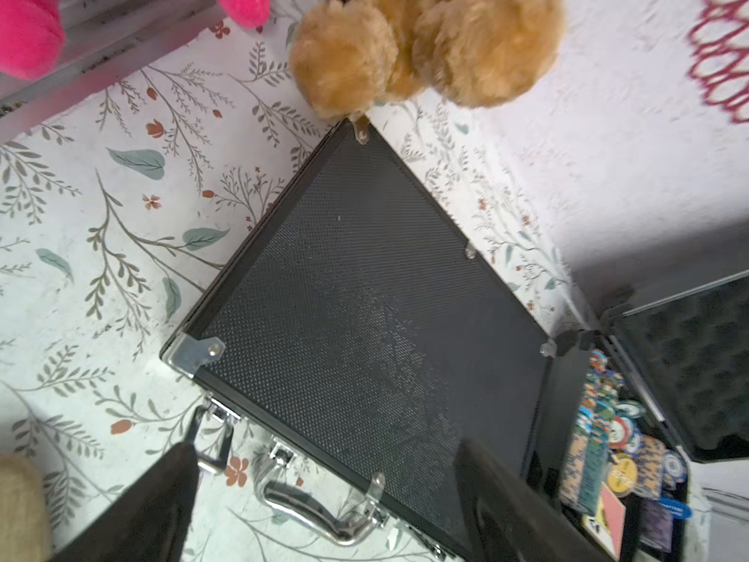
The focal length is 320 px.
> How far must the fingertips go to be at the silver handle seen at (310, 514)?
0.179 m
